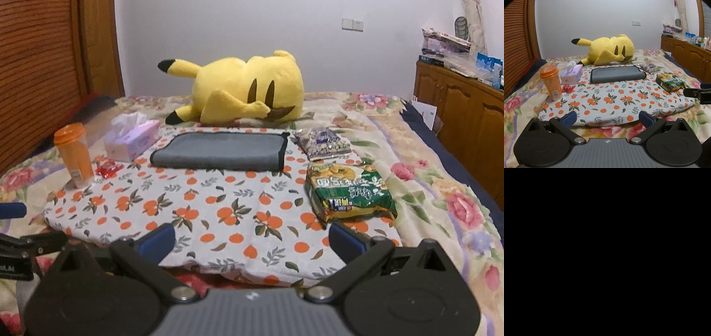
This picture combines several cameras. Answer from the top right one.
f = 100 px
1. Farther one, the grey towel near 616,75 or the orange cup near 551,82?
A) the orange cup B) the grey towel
B
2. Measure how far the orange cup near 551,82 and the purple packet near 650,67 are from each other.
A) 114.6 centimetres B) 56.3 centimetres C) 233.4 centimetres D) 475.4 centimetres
B
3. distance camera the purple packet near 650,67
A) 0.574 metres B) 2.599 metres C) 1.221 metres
A
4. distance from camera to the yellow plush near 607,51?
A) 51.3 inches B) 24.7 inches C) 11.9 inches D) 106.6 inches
B
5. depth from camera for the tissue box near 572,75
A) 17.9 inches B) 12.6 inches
A
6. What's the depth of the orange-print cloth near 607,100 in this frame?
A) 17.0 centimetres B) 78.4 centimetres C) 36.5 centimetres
C
